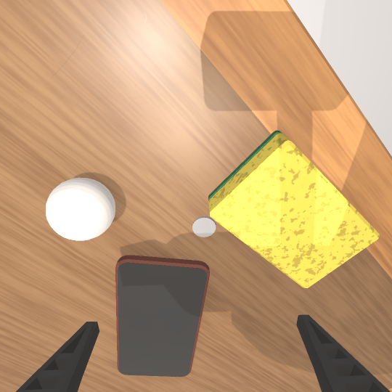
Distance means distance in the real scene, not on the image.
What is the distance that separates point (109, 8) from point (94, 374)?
333 millimetres

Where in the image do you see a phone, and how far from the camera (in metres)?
[158, 313], 0.237 metres

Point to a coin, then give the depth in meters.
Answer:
[204,226], 0.201 meters

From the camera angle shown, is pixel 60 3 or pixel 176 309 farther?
pixel 176 309

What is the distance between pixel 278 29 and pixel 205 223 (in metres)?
0.13

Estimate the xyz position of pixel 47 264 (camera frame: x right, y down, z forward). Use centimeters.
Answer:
(-11.9, 5.5, 22.0)

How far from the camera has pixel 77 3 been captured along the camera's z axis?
140 millimetres

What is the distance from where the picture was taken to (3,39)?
0.484 ft

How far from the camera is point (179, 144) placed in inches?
6.82

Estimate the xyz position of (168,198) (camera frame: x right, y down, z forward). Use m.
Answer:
(-0.020, 0.002, 0.192)

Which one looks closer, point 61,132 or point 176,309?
point 61,132

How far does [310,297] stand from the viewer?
0.24 meters

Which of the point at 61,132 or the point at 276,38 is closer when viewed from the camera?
the point at 276,38

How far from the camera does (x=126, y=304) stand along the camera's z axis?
0.757 ft

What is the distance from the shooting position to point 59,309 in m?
0.24

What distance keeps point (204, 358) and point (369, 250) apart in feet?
0.65

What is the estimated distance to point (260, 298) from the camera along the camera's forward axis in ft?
0.79

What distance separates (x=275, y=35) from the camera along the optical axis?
0.14 m

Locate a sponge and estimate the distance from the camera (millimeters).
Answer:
(289,213), 167 millimeters

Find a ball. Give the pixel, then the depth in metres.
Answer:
(80, 209), 0.154 metres

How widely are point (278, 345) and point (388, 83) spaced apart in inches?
45.88
